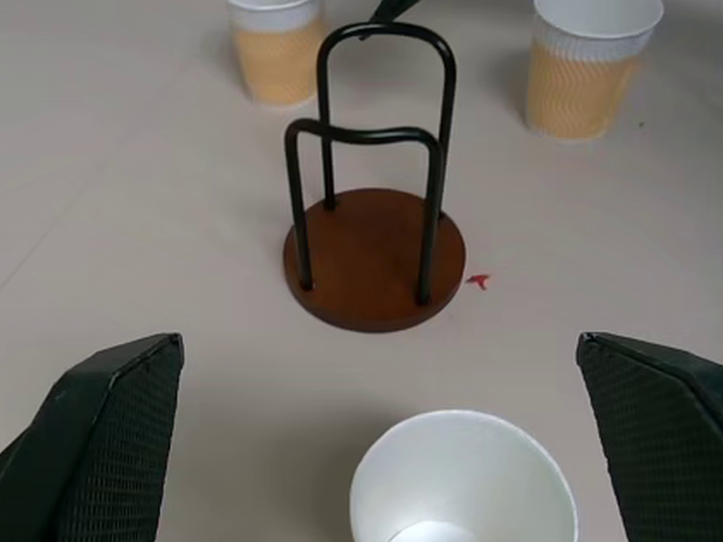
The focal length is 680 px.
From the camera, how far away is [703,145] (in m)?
0.450

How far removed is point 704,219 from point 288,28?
0.911ft

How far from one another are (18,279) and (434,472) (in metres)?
0.273

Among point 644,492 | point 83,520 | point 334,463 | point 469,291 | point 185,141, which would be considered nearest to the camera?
point 83,520

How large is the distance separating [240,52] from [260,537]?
0.323 m

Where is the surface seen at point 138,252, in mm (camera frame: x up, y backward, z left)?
(11, -399, 133)

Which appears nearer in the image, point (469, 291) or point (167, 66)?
point (469, 291)

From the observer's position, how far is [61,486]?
0.060m

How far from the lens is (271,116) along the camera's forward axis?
1.564ft

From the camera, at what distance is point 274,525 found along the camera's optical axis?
0.962 feet

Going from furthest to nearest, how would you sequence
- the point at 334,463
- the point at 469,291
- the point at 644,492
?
1. the point at 469,291
2. the point at 334,463
3. the point at 644,492

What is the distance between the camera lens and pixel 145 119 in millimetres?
482

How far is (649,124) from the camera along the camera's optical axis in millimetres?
464

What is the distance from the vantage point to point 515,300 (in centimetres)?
37.3

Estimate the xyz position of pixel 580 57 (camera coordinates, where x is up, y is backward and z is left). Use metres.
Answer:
(0.121, -0.401, -0.124)

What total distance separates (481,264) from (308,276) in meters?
0.100

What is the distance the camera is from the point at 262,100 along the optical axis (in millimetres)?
487

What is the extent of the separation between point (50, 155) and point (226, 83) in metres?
0.136

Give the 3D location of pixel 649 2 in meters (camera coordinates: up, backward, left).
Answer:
(0.154, -0.410, -0.165)

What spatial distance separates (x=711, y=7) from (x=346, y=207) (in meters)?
0.345

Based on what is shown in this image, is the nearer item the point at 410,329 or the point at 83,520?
the point at 83,520

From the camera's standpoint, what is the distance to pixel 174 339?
101 millimetres

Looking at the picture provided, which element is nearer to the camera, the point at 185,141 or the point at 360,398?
the point at 360,398
